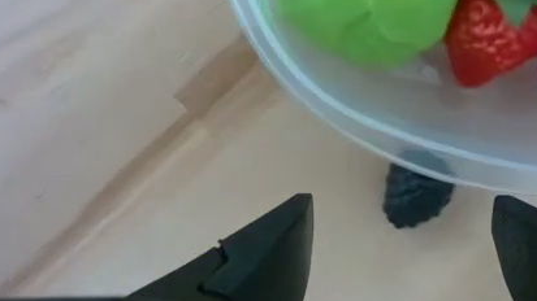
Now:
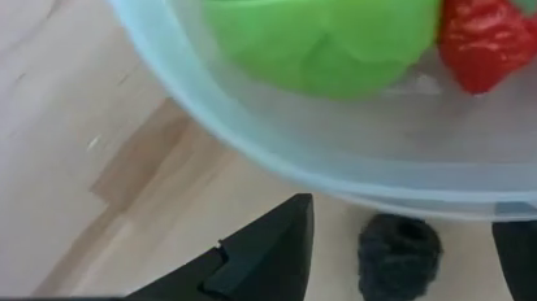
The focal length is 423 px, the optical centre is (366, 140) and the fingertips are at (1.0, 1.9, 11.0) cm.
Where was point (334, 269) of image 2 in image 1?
[366, 190]
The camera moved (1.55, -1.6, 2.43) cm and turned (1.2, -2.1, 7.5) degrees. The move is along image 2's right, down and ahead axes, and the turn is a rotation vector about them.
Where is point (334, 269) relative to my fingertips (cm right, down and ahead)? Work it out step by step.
In image 1: (366, 190)
Lens distortion: small
With the camera's turn undone = (366, 190) rotated by (-1.2, 2.1, -7.5) degrees = (389, 198)
Parallax in y = 198 − 269 = -71 px
Pixels from centre = 198 − 140 = 58 px
Depth = (focal length × move down − pixels from centre × move ahead) / parallax = (423 × (-1.6) − 58 × 2.43) / (-71) = (-676.8 − 140.94) / (-71) = -817.74 / (-71) = 11.5 cm
Right of the camera = (x − centre x) × depth / focal length = (334 − 366) × 11.5 / 423 = -0.9 cm
Down from the camera = (y − centre y) × depth / focal length = (269 − 140) × 11.5 / 423 = 3.5 cm
From the fingertips = (right, down, depth) − fingertips = (-0.9, 3.5, 11.5) − (1.0, 1.9, 11.0) = (-1.9, 1.6, 0.5) cm
If I closed now, would that point be between the fingertips? maybe
